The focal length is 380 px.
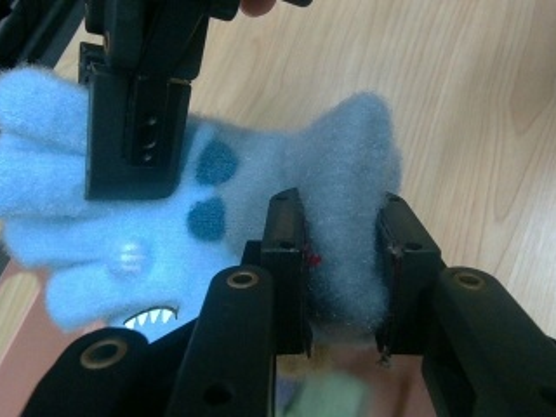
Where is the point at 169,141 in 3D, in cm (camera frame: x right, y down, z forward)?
(-3.1, -1.9, 10.9)

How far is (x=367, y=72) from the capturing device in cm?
28.3

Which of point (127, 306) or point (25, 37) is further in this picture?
point (25, 37)

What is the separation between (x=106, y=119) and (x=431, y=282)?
0.284 feet

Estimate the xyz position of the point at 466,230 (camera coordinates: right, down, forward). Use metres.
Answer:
(0.113, 0.013, 0.219)

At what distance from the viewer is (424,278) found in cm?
7.1

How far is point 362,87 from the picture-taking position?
0.280m

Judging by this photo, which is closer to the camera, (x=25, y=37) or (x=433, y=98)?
(x=433, y=98)

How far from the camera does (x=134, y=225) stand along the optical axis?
0.123 meters

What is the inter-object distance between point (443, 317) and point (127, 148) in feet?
0.287

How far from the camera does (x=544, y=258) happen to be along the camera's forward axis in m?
0.198

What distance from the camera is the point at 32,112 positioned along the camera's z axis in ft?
0.341

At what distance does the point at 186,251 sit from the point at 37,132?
5.1 centimetres

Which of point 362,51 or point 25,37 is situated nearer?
point 362,51

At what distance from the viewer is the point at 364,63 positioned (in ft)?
0.942

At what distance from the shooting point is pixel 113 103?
0.097 meters

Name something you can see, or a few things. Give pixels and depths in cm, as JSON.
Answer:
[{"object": "fluffy blue toy", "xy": [191, 216], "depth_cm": 11.3}]

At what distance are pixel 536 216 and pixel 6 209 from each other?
0.245 meters
